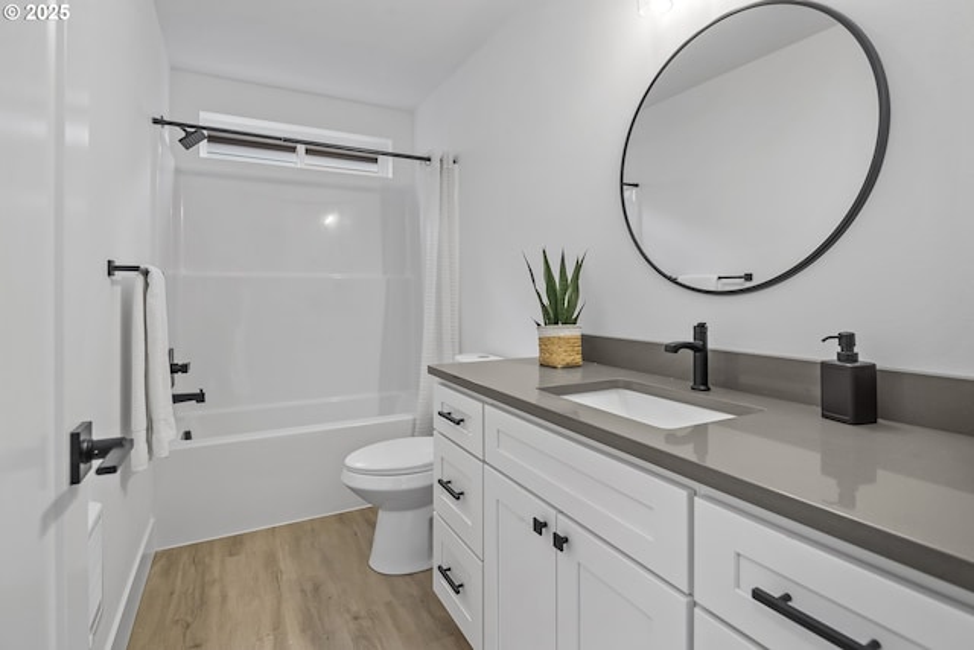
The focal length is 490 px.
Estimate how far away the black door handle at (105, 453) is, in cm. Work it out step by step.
Endpoints: (81, 421), (81, 483)
True span ≈ 8.2 cm
Apparent span = 483 - 421 = 62 px
Distance = focal length · true span / apparent span = 490 · 8.2 / 62 = 64.8 cm
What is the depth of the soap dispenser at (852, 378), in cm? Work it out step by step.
Endpoints: (848, 331), (848, 424)
True span ≈ 17.7 cm
Apparent span = 424 - 331 = 93 px
Distance = focal length · true span / apparent span = 490 · 17.7 / 93 = 93.3 cm
